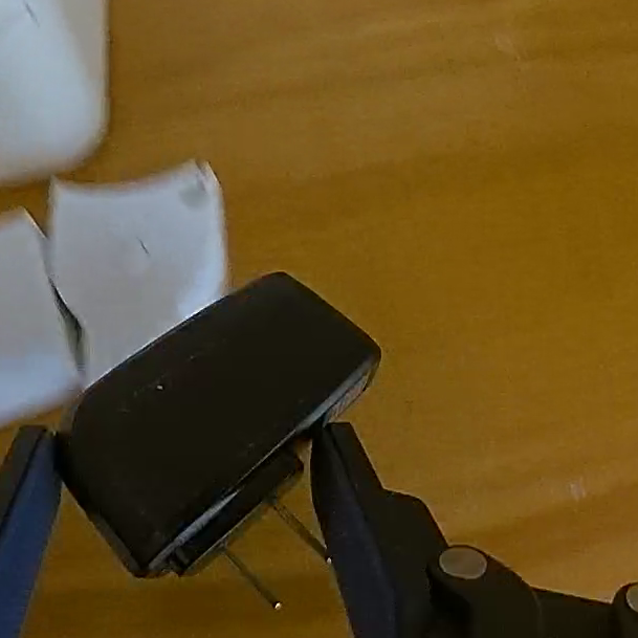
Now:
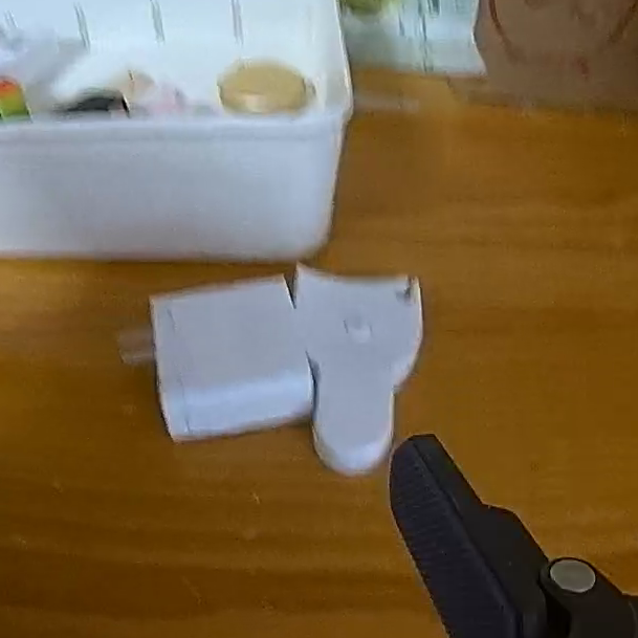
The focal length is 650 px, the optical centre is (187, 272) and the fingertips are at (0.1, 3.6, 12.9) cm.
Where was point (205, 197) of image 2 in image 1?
out of view
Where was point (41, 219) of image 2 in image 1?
out of view
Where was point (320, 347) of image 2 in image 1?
[83, 294]
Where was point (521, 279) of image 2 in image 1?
[377, 125]
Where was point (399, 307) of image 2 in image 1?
[186, 213]
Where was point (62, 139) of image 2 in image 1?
out of view
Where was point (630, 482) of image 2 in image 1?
[552, 400]
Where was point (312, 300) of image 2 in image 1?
[73, 229]
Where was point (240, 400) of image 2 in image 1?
out of view
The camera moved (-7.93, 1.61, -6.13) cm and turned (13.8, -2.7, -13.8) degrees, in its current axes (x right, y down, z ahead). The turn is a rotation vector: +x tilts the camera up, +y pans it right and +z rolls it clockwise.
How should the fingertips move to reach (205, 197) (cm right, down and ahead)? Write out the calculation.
In image 1: out of view, so can't triangulate
Depth by eye ≈ 27.6 cm
Right of the camera = (x - centre x) × depth / focal length = (205 - 187) × 27.6 / 650 = 0.8 cm
Down from the camera = (y - centre y) × depth / focal length = (197 - 272) × 27.6 / 650 = -3.2 cm
From the fingertips = (right, down, depth) - fingertips = (0.8, -3.2, 27.6) - (0.1, 3.6, 12.9) = (0.7, -6.8, 14.7) cm
Between the fingers? no
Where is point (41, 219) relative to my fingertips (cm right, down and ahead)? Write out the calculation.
In image 1: out of view, so can't triangulate
Depth by eye ≈ 30.1 cm
Right of the camera = (x - centre x) × depth / focal length = (41 - 187) × 30.1 / 650 = -6.8 cm
Down from the camera = (y - centre y) × depth / focal length = (219 - 272) × 30.1 / 650 = -2.5 cm
From the fingertips = (right, down, depth) - fingertips = (-6.8, -2.5, 30.1) - (0.1, 3.6, 12.9) = (-6.9, -6.1, 17.2) cm
Between the fingers? no
